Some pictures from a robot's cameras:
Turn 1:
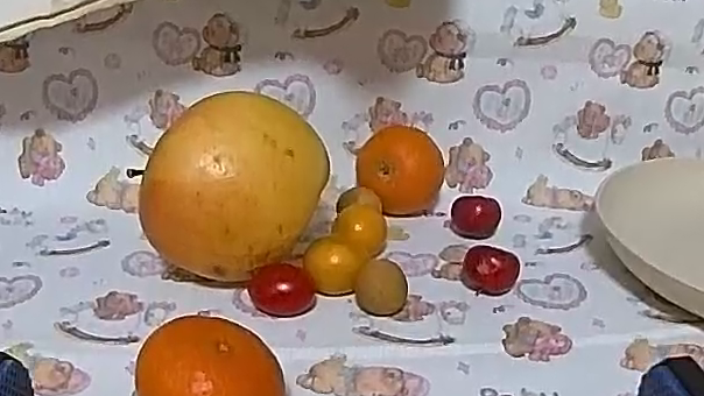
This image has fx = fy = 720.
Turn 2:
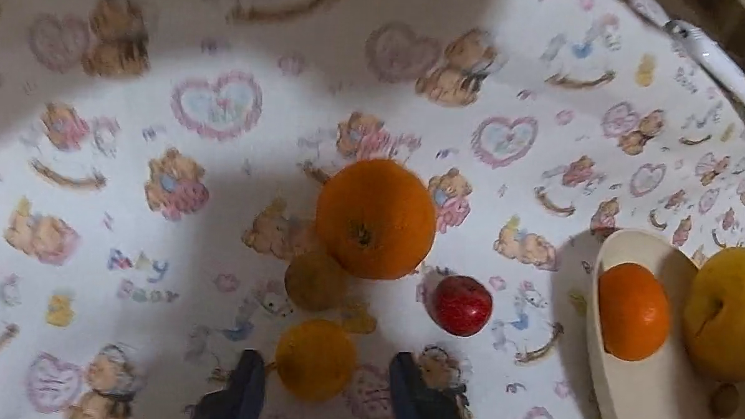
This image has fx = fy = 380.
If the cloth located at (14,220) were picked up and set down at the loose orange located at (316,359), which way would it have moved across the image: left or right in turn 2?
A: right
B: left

A

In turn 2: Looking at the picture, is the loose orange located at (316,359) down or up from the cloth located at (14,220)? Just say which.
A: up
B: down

B

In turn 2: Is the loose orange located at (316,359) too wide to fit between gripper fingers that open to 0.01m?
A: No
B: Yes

B

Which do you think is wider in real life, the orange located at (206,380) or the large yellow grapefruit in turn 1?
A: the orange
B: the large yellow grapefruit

B

